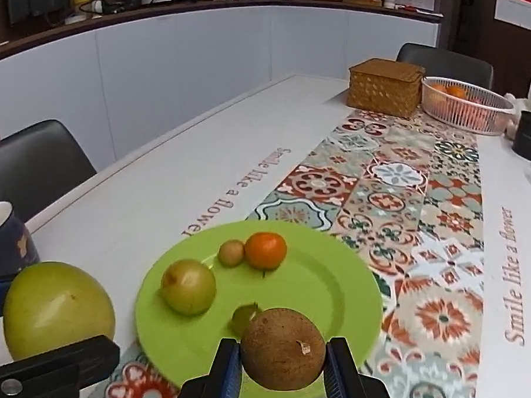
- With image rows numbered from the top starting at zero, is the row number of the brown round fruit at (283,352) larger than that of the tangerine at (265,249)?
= yes
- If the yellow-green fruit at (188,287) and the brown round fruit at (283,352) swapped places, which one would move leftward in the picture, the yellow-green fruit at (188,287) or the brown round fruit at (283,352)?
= the brown round fruit
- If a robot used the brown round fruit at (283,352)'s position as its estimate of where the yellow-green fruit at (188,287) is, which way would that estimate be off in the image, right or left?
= right
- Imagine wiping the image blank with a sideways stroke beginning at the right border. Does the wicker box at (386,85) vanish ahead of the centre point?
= yes
